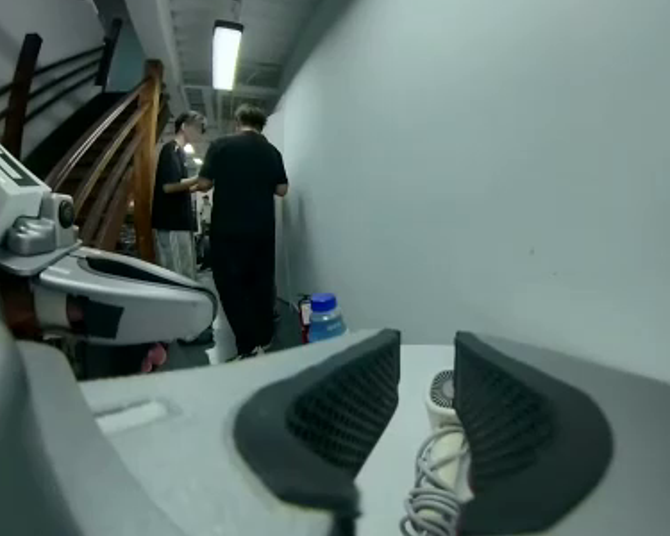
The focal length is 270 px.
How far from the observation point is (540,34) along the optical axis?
316mm

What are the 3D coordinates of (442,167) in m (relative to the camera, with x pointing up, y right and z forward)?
(0.285, 0.298, 0.691)

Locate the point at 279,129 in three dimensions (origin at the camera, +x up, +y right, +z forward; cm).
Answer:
(140.8, -65.6, 269.9)

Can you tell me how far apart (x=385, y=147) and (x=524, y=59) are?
24.42 inches

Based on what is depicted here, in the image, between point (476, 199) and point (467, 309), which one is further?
point (467, 309)

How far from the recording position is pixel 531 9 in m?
0.31

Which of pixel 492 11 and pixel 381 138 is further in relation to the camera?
pixel 381 138

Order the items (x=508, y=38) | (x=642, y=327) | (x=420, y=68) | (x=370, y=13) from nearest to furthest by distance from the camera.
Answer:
1. (x=642, y=327)
2. (x=508, y=38)
3. (x=420, y=68)
4. (x=370, y=13)

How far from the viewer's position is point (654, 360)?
27.2 centimetres

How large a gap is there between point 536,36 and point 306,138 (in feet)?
5.65

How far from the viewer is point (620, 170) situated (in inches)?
10.60

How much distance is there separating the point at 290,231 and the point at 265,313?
2.543 ft

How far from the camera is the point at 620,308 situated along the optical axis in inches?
12.74

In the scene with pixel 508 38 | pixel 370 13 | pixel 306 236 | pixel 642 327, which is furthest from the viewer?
pixel 306 236

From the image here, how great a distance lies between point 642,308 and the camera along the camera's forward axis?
0.936ft

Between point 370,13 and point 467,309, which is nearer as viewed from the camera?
point 467,309

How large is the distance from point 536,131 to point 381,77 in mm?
741

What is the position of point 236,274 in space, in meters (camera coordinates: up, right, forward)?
(-0.056, -0.672, 1.953)

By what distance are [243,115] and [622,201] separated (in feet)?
7.01

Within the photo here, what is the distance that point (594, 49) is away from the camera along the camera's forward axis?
0.758 ft

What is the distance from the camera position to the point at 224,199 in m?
1.79

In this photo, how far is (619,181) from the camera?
0.28 metres

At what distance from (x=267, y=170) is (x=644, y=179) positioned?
1.96 meters
